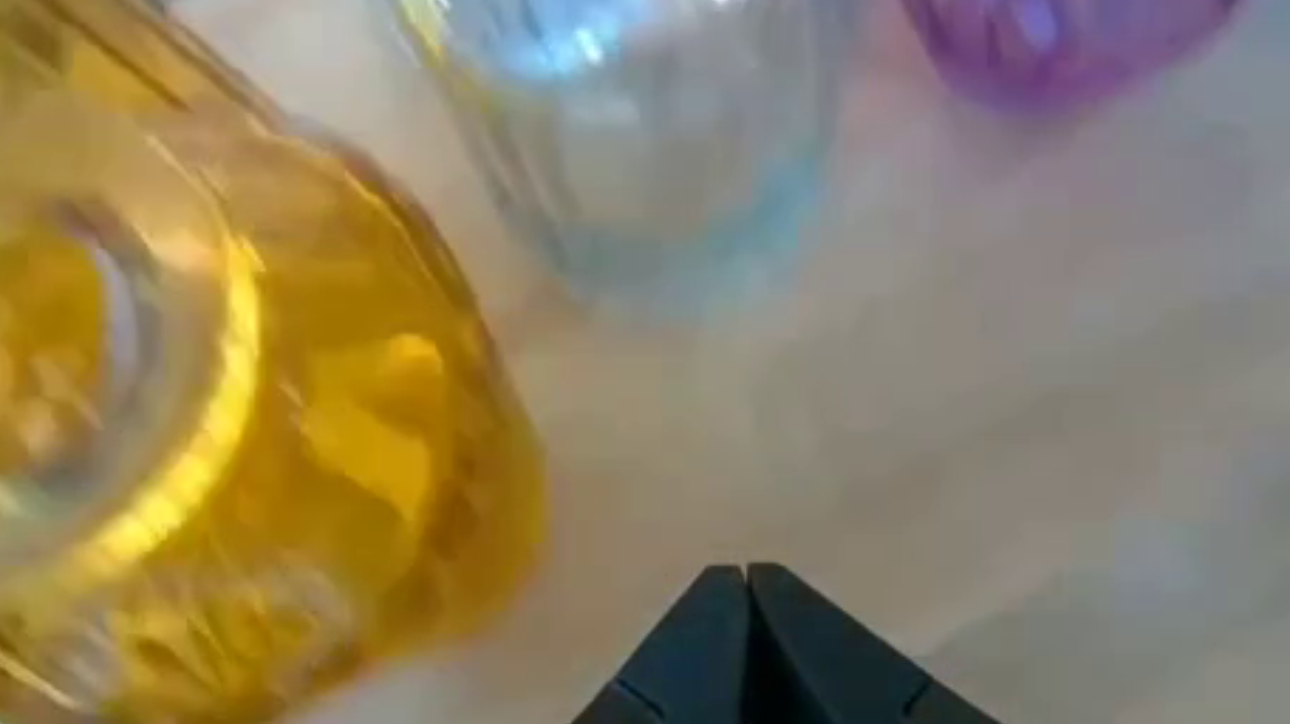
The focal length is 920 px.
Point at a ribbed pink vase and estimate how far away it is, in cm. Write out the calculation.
Position in the image: (1053, 12)
Edges: (912, 21), (1226, 21)
Apparent span = 1226 - 912 = 314 px
Real span ~ 4.9 cm
Distance = focal length * real span / apparent span = 920 * 4.9 / 314 = 14.4 cm
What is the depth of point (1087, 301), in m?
0.172
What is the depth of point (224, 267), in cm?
9.9
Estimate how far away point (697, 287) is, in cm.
17.6
